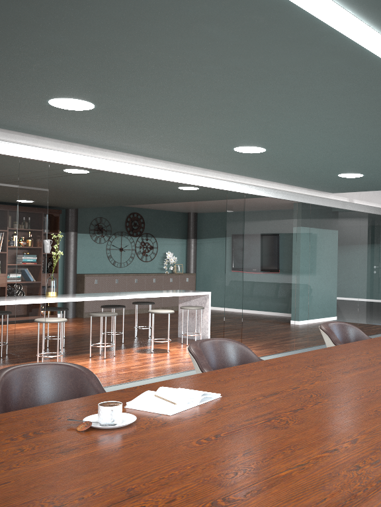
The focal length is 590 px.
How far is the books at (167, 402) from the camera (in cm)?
191.4
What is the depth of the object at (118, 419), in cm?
165.0
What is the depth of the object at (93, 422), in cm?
161.1
